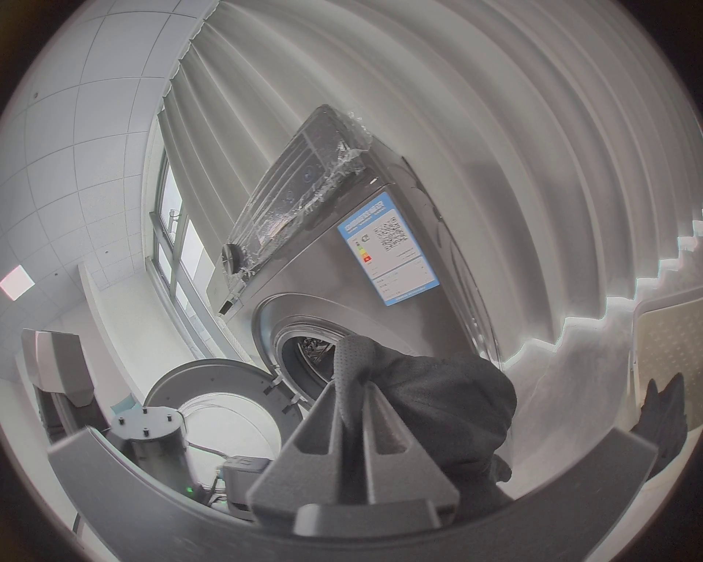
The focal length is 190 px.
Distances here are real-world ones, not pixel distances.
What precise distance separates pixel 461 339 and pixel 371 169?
0.211 m

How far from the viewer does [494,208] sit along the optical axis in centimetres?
47.2

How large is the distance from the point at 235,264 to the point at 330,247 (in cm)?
20.5

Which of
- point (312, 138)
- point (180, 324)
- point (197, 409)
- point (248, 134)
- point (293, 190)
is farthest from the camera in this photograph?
point (180, 324)

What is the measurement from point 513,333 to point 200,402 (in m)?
1.006

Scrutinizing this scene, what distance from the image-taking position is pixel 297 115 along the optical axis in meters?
0.558

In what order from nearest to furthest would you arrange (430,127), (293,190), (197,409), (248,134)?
(293,190) < (197,409) < (430,127) < (248,134)

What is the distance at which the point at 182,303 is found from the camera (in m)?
2.623

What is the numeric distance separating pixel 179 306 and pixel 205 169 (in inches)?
122.04

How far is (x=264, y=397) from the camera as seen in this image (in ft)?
1.403

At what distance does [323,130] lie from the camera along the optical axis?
0.168 meters

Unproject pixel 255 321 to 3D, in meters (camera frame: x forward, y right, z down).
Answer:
(0.400, -0.220, 0.094)

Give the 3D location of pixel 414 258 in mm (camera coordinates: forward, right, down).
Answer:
(187, 64, -22)

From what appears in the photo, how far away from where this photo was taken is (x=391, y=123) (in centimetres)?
45.8

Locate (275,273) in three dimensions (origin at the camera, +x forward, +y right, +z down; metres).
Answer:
(0.288, -0.121, -0.011)

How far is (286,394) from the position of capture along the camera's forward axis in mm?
466

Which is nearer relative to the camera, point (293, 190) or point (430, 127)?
point (293, 190)

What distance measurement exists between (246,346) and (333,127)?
56.2 centimetres

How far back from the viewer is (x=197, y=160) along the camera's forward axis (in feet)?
2.743

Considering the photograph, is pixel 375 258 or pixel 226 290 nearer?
pixel 375 258

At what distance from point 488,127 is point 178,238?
9.452ft

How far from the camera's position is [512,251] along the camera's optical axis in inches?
19.43
